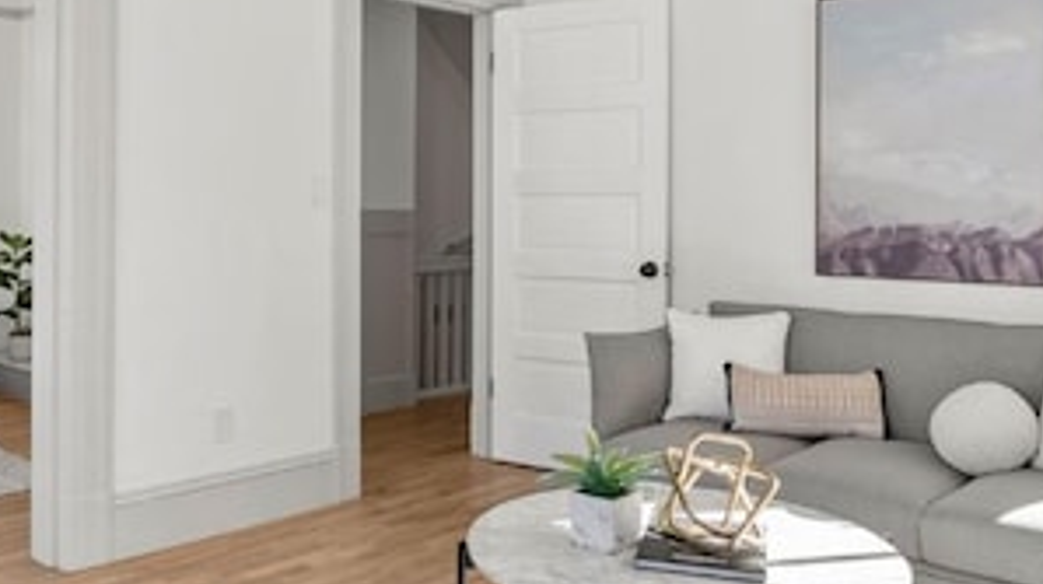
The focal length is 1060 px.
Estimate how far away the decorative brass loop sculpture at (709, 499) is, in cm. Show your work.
Edges: (664, 492), (776, 492)
Physical size ≈ 24.7 cm
Apparent size = 776 - 664 = 112 px
Distance = focal length · physical size / apparent size = 1060 · 24.7 / 112 = 233.8 cm
